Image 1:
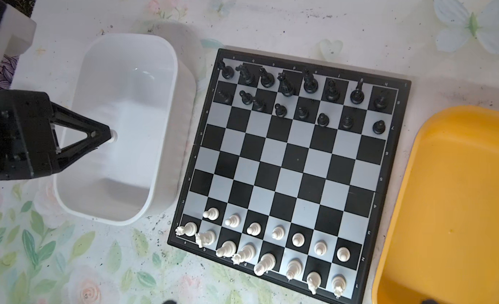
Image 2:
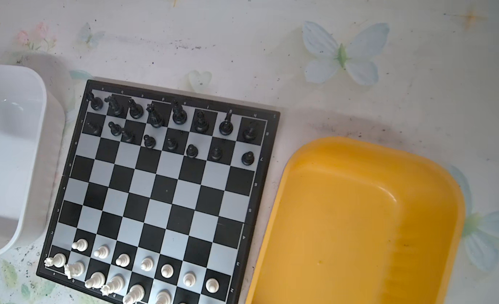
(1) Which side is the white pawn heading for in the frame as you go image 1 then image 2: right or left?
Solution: left
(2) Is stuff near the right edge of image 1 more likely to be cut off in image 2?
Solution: no
